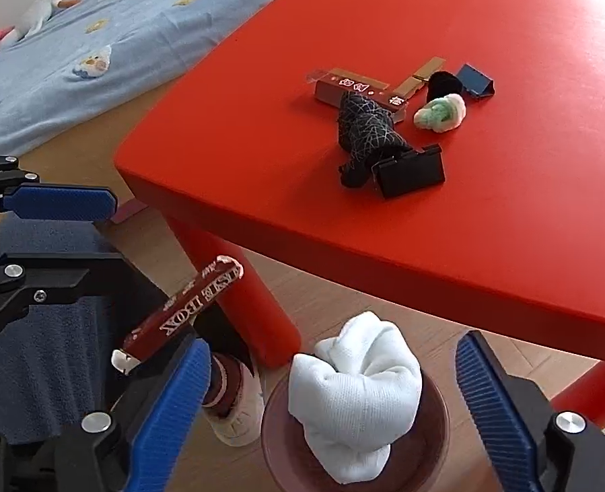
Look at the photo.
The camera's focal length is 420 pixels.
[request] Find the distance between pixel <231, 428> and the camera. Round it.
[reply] 61 centimeters from the camera.
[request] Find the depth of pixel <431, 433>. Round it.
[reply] I'd estimate 46 centimeters.
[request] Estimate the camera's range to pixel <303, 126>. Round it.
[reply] Estimated at 31 centimeters.
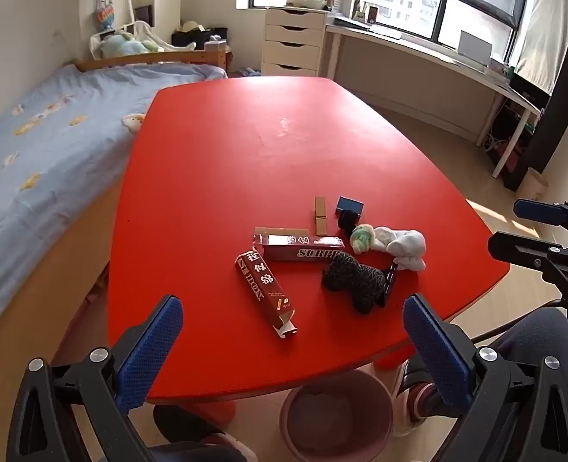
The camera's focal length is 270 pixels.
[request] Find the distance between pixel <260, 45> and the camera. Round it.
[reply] 176 centimeters from the camera.
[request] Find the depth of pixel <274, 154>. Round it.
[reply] I'd estimate 40 centimeters.
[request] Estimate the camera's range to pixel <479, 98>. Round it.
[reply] Estimated at 145 centimeters.
